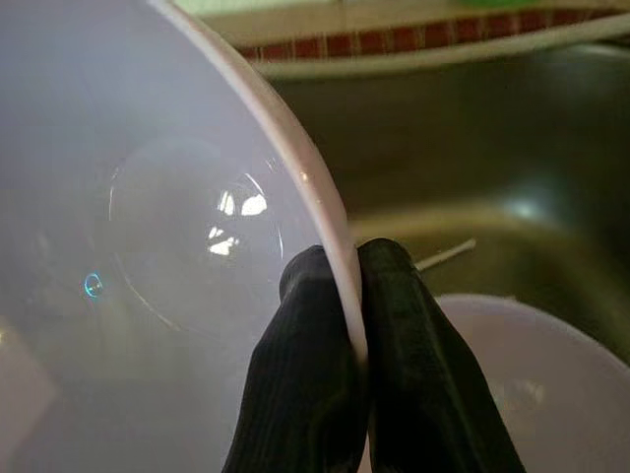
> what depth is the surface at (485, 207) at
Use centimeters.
29.8 centimeters or so.
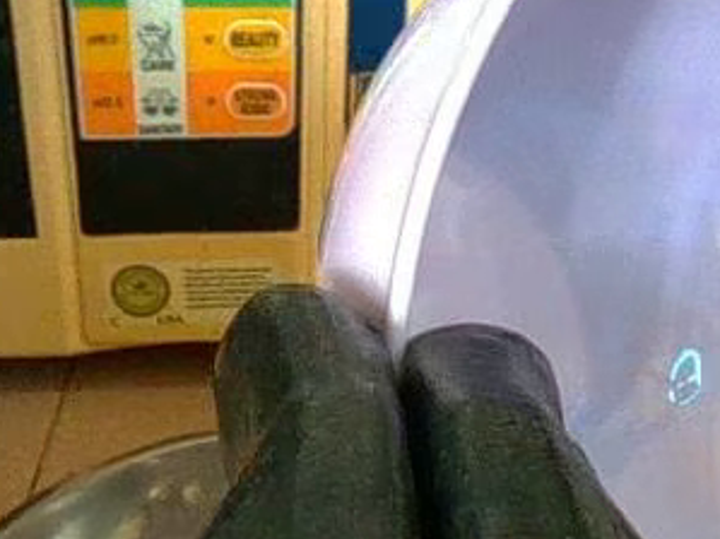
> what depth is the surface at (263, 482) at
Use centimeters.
6.9 centimeters or so.
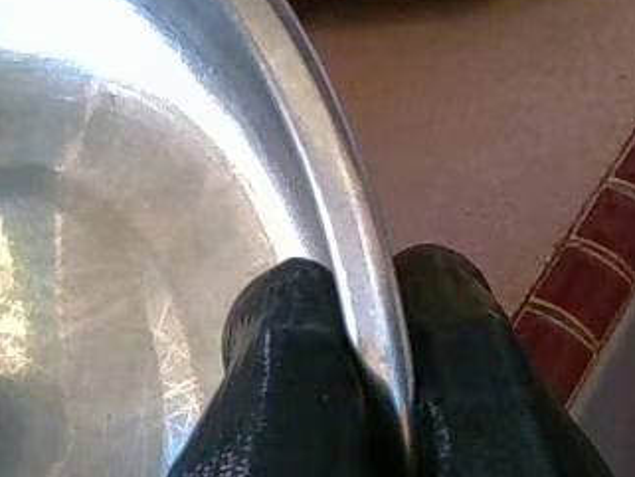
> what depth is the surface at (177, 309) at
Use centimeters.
12.2 centimeters or so.
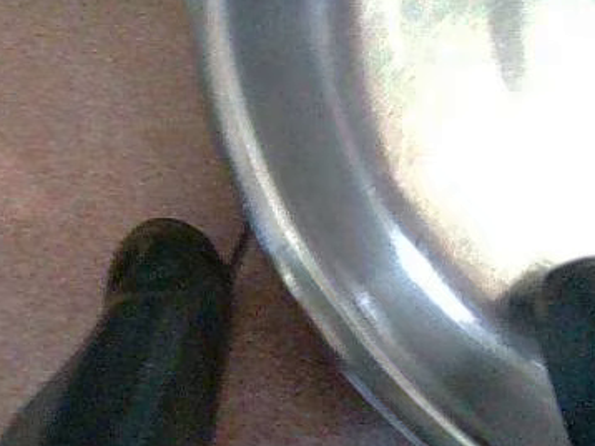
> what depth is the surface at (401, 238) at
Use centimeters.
10.3 centimeters or so.
